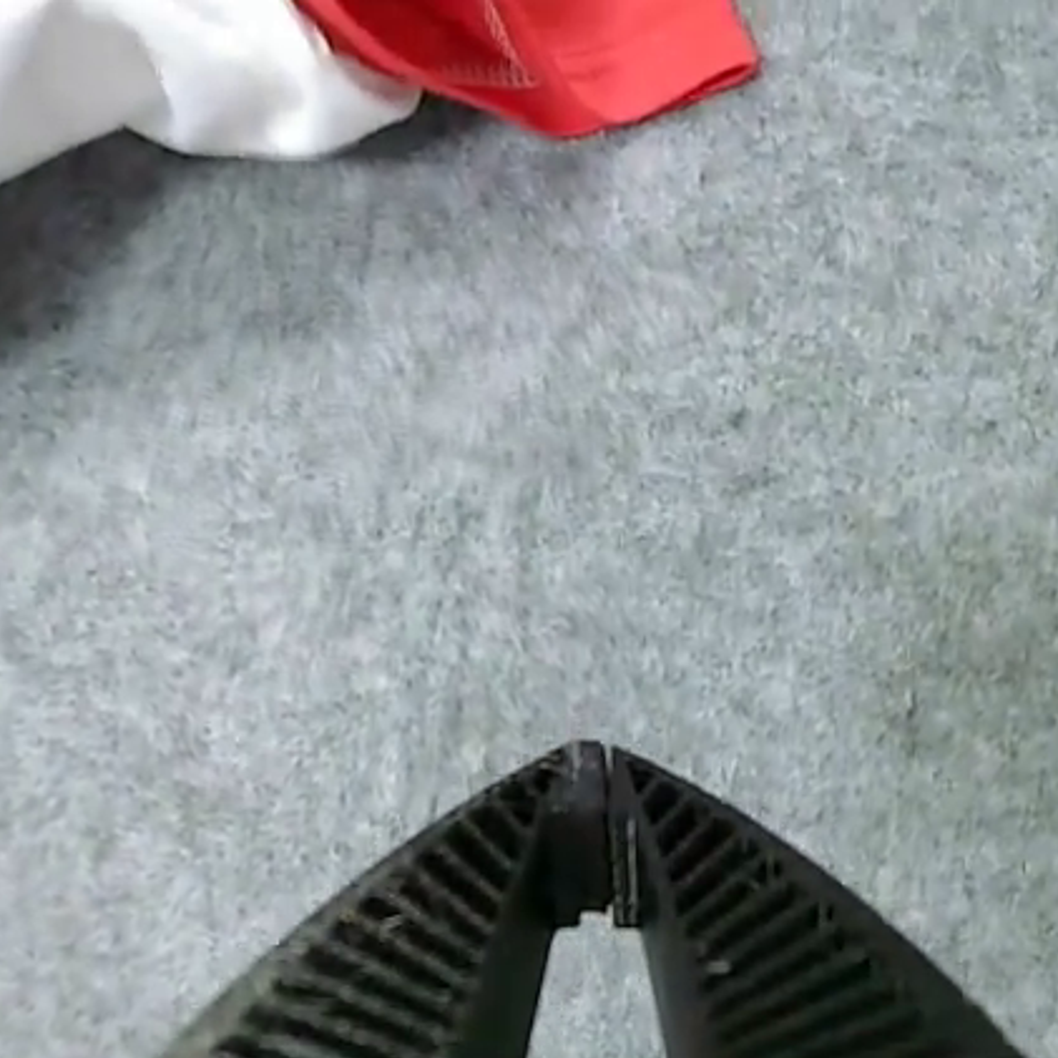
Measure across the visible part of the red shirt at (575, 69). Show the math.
Physical span ≈ 7.9 cm
Edge pixels: (370, 69), (757, 69)
Span in the image = 757 − 370 = 387 px
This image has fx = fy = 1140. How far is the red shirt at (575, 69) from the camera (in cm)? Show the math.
Distance from the camera = focal length × physical span / span in the image = 1140 × 7.9 / 387 = 23.3 cm
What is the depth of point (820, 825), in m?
0.222
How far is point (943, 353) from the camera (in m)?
0.230
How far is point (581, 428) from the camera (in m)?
0.238
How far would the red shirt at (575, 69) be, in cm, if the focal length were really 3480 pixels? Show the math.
Distance from the camera = focal length × physical span / span in the image = 3480 × 7.9 / 387 = 71.0 cm
